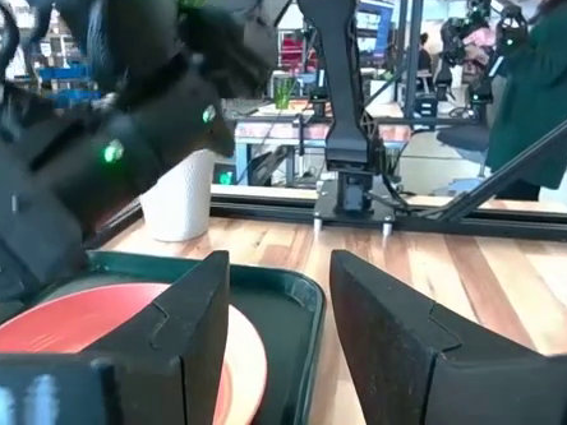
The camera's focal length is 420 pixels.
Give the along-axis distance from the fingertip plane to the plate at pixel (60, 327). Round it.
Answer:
about 24 cm
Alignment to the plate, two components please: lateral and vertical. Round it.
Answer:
19 cm to the left, 20 cm down
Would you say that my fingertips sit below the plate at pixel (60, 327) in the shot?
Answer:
no
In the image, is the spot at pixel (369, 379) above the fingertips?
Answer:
no
